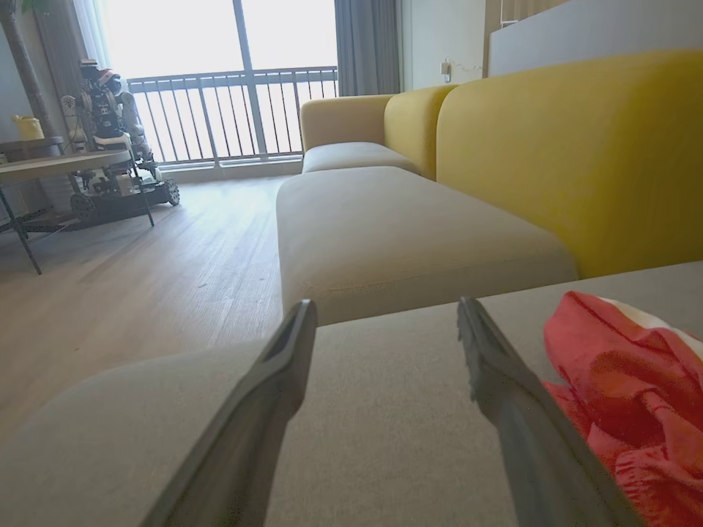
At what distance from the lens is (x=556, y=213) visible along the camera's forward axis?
71.7 cm

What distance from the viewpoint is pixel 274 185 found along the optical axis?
2792 millimetres

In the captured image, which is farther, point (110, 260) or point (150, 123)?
point (150, 123)

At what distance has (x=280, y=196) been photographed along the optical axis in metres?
1.251

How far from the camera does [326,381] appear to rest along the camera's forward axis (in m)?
0.335

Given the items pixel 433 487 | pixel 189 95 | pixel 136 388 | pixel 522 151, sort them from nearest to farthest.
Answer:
pixel 433 487 < pixel 136 388 < pixel 522 151 < pixel 189 95

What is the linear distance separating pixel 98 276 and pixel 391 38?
8.712ft

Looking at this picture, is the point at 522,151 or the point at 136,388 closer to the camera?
the point at 136,388

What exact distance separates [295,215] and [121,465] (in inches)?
28.15

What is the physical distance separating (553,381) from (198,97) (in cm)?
346.2

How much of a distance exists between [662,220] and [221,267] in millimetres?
1394

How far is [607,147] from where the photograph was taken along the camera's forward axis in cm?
57.5

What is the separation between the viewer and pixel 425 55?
223.6cm

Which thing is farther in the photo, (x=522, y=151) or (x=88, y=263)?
(x=88, y=263)

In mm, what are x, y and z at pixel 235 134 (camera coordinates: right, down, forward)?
(-1006, -1131, 3196)

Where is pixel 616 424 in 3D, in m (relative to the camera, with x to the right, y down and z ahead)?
(0.171, 0.105, 0.218)

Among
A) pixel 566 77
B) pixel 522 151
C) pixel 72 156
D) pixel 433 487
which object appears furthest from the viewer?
pixel 72 156

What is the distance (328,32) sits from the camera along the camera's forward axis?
294.4cm

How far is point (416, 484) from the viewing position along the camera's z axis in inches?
9.14

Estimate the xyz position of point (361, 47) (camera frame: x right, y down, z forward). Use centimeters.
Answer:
(8.0, -176.0, 286.9)

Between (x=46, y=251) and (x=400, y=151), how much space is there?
190.2cm

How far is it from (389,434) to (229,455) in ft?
0.741

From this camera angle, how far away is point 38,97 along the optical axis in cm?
230.0
